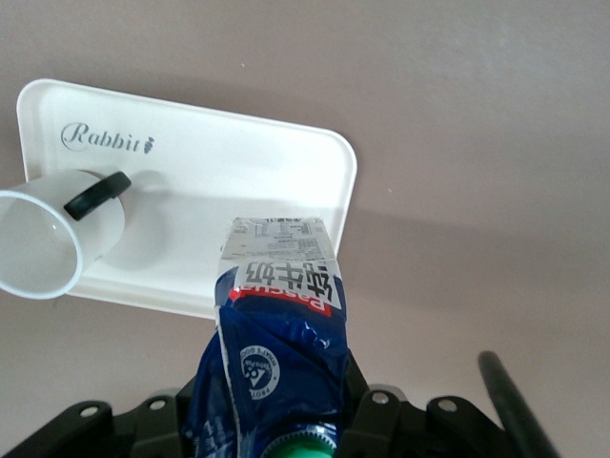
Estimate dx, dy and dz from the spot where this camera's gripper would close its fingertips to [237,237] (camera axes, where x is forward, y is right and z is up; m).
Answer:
(0.056, -0.030, 0.056)

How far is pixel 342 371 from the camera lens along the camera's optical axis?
129mm

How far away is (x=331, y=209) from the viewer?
359 mm

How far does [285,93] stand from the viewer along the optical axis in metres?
0.323

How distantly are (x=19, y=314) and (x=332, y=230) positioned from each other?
0.377 meters

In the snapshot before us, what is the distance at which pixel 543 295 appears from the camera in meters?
0.395

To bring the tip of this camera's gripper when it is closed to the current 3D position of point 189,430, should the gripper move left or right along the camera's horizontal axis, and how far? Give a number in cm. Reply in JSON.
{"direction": "left", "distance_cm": 2.0}

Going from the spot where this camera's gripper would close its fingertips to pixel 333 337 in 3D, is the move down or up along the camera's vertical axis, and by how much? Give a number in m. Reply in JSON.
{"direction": "up", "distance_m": 0.021}

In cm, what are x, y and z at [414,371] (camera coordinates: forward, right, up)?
(44.1, 12.9, -17.0)

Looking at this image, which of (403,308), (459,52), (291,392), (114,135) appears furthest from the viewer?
(403,308)

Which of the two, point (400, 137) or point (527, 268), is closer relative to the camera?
point (400, 137)

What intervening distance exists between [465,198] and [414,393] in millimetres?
254

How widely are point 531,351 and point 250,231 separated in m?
0.379

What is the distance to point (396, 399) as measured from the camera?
0.376 feet

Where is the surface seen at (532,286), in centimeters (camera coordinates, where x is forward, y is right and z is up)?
(39.1, 24.1, -6.0)

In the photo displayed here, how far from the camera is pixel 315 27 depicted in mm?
302

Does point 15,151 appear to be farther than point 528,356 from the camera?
No

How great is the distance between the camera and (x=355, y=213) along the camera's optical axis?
1.196ft

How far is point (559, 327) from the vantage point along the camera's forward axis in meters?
0.410

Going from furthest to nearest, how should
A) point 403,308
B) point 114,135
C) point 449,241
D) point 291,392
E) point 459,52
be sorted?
point 403,308
point 449,241
point 114,135
point 459,52
point 291,392

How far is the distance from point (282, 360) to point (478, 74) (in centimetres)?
30.0

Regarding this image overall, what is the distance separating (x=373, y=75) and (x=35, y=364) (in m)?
0.513

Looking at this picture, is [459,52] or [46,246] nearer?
[459,52]

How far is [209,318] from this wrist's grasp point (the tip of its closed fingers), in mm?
273

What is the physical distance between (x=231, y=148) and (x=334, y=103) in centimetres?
10.2

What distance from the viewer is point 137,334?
16.97 inches

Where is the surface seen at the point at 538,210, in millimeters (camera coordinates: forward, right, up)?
(358, 226, 20)
